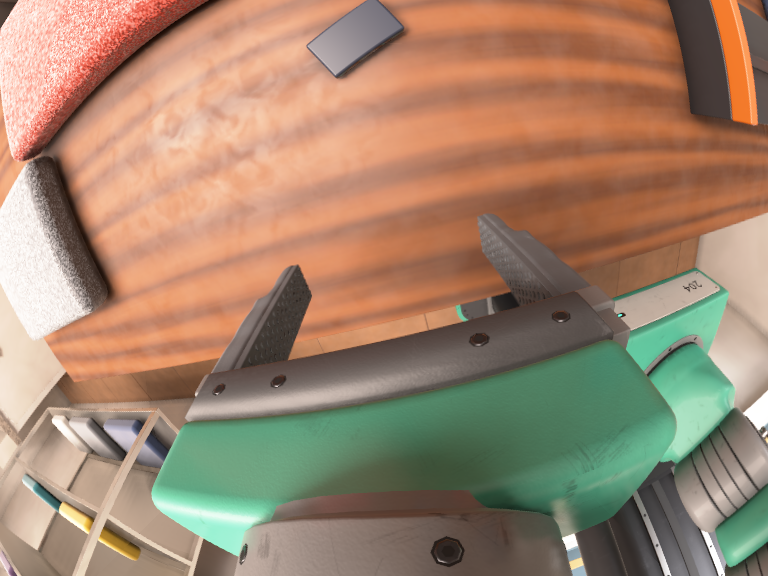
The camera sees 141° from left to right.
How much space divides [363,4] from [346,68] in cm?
5.9

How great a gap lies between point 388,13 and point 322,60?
0.065 m

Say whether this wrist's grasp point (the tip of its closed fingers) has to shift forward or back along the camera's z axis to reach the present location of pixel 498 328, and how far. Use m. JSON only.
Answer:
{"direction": "back", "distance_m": 0.116}

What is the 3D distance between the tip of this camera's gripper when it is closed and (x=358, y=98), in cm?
14.2

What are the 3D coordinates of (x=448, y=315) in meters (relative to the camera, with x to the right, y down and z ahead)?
(0.281, 0.120, 1.336)

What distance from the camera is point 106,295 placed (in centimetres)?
29.5

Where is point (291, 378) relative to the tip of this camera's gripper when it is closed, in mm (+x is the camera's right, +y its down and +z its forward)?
(-27, 41, -111)

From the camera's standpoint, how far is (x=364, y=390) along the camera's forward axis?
0.064 m

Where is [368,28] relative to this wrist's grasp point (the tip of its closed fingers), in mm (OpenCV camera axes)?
(-16, -182, -3)

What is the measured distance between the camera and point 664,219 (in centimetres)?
25.8

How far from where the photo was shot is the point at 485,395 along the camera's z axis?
53 mm

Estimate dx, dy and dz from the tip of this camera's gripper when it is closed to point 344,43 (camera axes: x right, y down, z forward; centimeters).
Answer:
(-3.4, -17.1, 0.3)

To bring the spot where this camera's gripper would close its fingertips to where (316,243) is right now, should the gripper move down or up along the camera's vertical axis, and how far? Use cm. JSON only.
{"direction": "up", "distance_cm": 2.3}

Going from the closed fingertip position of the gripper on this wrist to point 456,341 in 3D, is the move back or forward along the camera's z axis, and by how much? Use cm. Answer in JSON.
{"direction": "back", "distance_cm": 11.5}

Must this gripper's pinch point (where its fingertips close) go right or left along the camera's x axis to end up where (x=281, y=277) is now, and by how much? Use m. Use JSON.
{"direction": "left", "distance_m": 0.063}

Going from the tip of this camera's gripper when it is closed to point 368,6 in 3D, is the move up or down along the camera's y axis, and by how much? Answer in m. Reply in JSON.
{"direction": "up", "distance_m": 0.200}

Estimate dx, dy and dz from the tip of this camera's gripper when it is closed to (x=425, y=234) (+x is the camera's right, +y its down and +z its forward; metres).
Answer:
(0.034, -0.030, 0.092)

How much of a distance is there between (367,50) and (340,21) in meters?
0.035

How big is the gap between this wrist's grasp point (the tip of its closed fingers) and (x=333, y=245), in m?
0.111

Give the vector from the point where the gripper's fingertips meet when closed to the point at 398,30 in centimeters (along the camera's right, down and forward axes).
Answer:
(0.7, -18.1, -0.2)
